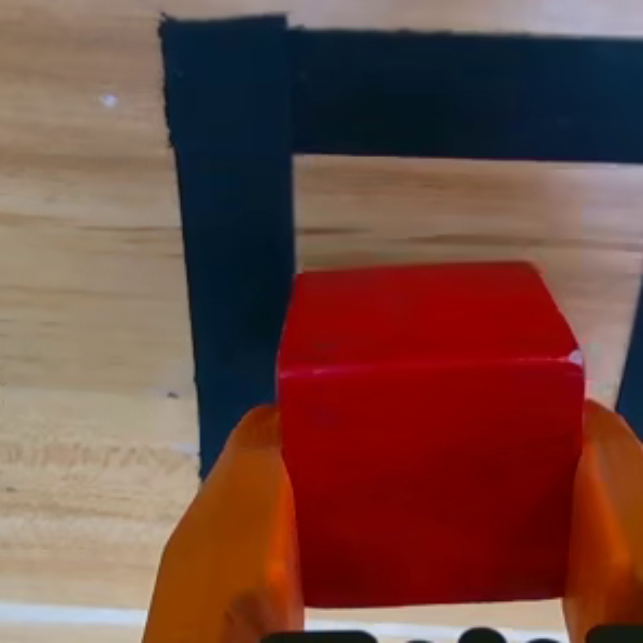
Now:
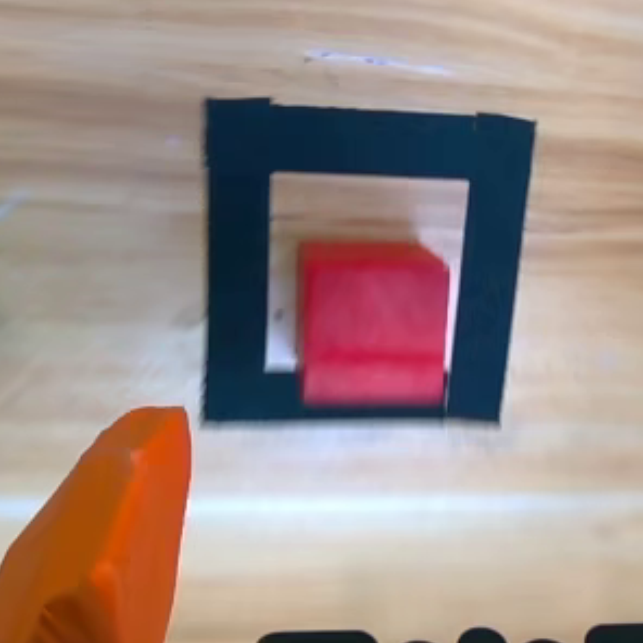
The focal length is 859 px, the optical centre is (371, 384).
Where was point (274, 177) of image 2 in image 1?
[300, 160]
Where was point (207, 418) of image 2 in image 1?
hidden
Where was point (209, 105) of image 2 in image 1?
[168, 31]
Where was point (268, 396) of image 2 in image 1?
hidden
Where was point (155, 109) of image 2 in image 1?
[72, 42]
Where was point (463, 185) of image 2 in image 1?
out of view
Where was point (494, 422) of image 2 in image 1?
out of view
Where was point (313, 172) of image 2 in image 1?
[371, 153]
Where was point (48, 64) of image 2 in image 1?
out of view
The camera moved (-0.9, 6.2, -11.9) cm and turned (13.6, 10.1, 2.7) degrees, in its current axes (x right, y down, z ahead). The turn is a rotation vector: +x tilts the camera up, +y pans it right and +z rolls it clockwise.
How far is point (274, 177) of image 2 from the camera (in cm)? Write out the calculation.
In image 1: (300, 160)
Lens distortion: small
With the camera's turn undone = (300, 160) rotated by (-13.6, -10.1, -2.7) degrees = (142, 373)
Shift in y = 373 − 177 = 196 px
Pixels from centre = 373 − 384 = -11 px
Depth = (focal length × move down − pixels from centre × move ahead) / shift = (859 × 6.2 − (-11) × (-11.9)) / 196 = (5325.8 − 130.9) / 196 = 5194.9 / 196 = 26.5 cm
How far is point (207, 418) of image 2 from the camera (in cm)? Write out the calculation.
In image 1: hidden, so can't triangulate
Depth ≈ 28.3 cm
